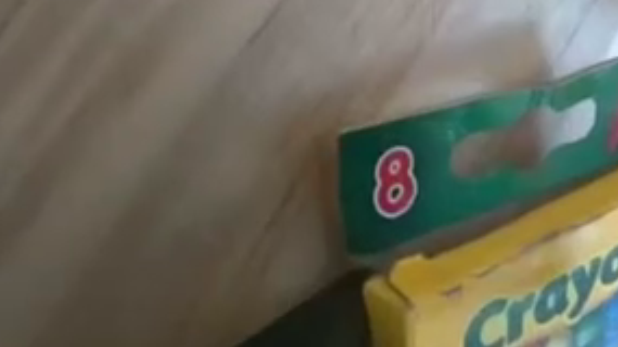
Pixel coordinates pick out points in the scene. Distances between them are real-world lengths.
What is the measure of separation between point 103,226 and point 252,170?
1.9cm

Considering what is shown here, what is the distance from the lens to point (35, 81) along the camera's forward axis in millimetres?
78

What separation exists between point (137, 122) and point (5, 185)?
0.048ft

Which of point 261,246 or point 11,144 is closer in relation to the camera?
point 11,144

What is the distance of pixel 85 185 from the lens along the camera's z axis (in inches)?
3.31

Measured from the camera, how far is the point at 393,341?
9.3 centimetres

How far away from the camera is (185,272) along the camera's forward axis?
0.309 ft

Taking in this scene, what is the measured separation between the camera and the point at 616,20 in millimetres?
130

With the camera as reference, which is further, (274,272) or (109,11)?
(274,272)

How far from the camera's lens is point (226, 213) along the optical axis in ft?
0.311

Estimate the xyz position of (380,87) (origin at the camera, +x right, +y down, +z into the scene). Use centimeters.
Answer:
(1.1, -1.3, 10.3)

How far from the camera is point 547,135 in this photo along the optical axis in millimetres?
108

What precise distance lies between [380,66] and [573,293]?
0.047 metres

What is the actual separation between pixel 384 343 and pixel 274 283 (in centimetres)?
1.8

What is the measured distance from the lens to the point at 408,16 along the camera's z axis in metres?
0.102

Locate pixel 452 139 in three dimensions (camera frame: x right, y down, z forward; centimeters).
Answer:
(2.1, -0.5, 10.0)

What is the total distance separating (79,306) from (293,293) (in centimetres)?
2.9

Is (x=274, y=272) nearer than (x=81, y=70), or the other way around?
(x=81, y=70)

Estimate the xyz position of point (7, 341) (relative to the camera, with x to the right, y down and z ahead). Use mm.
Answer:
(-32, 18, 85)

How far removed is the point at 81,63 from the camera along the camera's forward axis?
0.080 meters
